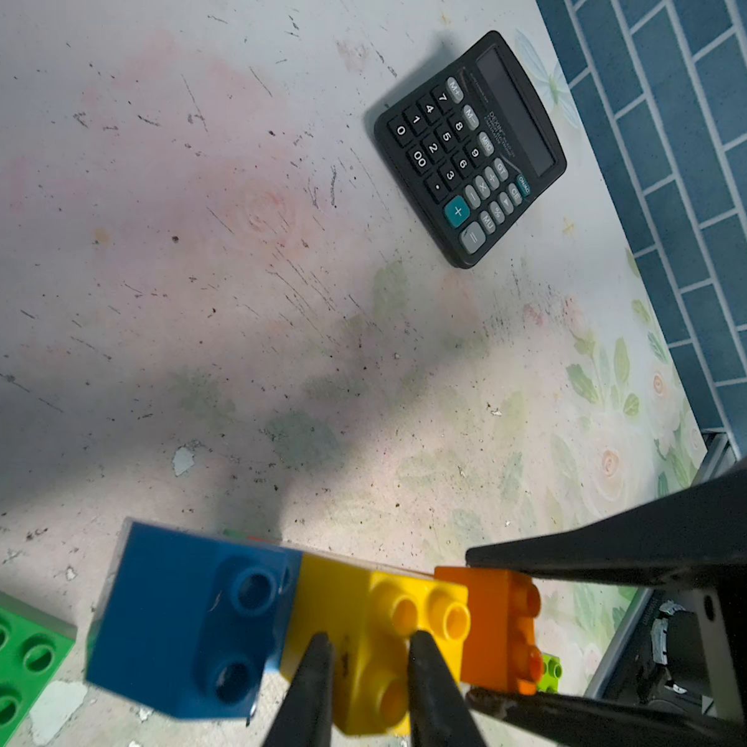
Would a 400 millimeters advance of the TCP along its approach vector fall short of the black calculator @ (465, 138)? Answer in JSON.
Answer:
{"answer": false}
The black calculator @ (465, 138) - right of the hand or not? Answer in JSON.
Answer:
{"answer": true}
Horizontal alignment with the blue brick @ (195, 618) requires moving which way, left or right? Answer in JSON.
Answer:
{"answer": "left"}
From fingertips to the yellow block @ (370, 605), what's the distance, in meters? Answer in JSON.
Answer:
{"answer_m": 0.012}
